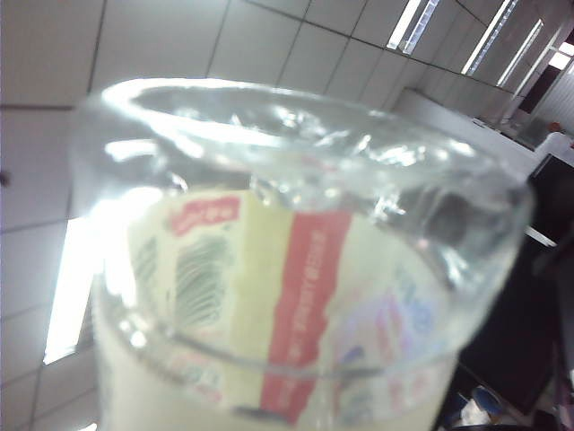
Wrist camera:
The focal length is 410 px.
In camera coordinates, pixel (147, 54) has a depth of 5.2 feet.
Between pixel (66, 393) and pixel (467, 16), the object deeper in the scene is pixel (467, 16).
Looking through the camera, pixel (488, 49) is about 13.2 feet away.
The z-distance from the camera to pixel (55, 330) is 7.1 feet.
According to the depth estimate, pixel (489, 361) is 3.8 feet from the camera.
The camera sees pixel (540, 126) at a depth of 18.9 feet.
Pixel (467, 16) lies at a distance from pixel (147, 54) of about 9.7 feet.
